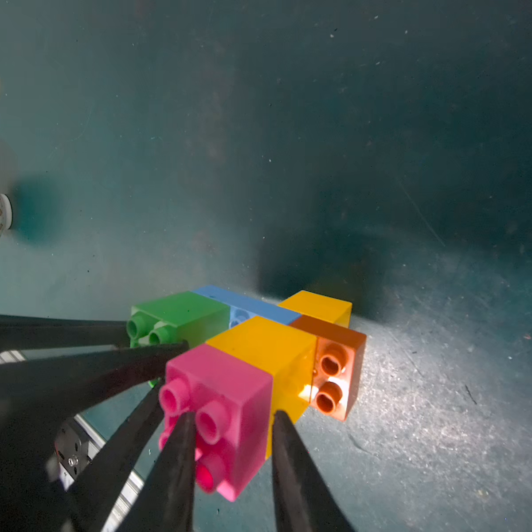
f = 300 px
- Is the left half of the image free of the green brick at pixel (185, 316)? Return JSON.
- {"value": "no"}
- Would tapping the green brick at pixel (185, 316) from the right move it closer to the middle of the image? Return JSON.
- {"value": "no"}
